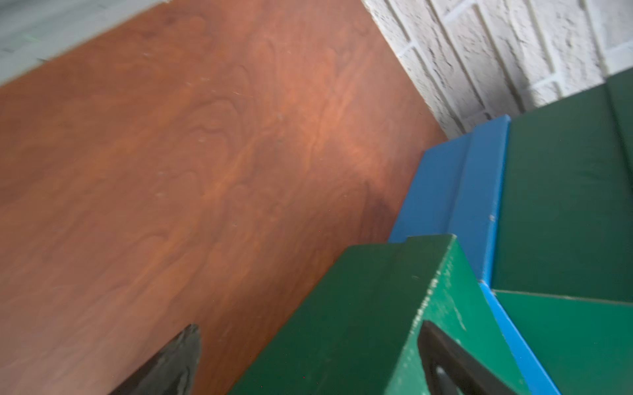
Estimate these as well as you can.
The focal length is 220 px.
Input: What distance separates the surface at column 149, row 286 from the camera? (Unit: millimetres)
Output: 155mm
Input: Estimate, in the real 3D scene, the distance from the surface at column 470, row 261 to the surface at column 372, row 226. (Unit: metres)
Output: 0.11m
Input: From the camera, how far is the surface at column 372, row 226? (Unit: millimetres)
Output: 290mm
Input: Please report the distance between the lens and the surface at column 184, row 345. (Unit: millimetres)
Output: 81mm
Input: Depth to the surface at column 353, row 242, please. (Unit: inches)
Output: 10in
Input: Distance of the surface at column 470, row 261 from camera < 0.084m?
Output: nope
